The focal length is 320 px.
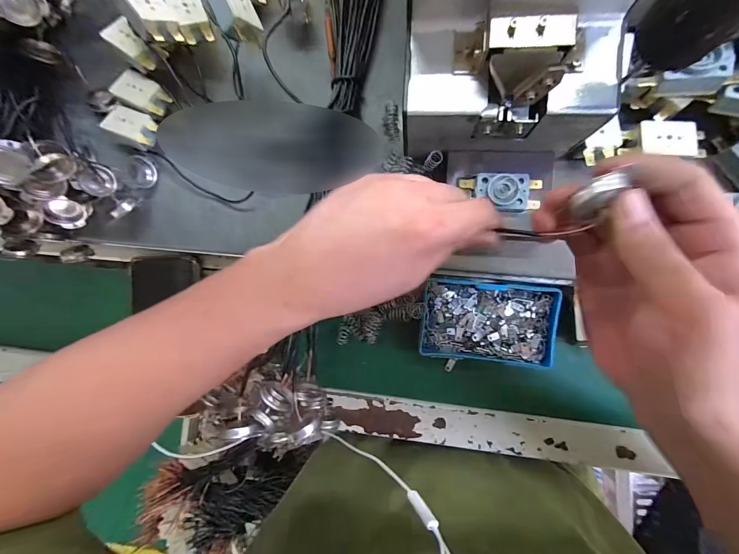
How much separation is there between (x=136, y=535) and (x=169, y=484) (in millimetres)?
154

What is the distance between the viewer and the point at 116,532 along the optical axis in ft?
2.166

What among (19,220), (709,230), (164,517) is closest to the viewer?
(709,230)

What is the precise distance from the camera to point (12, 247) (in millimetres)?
342

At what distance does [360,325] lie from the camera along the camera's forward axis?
31.2cm

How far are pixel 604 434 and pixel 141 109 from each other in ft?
1.678

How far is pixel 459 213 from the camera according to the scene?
0.551ft

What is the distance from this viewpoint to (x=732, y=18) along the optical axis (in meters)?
0.123

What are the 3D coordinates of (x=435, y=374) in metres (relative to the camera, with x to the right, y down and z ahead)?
(0.070, 0.104, 0.343)

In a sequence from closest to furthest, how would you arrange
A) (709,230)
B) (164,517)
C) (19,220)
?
(709,230), (19,220), (164,517)

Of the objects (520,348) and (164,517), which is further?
(164,517)

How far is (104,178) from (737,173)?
0.525 m

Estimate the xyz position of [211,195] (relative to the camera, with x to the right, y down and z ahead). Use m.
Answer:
(-0.149, -0.078, 0.304)

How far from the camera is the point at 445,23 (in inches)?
7.80

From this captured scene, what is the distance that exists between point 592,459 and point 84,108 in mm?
604

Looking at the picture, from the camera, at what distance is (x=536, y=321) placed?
0.286m

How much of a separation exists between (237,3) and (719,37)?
274 mm

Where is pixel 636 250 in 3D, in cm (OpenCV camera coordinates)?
(12.1, -1.2, 14.5)

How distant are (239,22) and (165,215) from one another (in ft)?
0.604

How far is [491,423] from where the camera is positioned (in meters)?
0.305

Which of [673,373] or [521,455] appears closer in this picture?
[673,373]

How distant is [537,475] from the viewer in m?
0.300

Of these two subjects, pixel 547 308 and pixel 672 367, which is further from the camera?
pixel 547 308
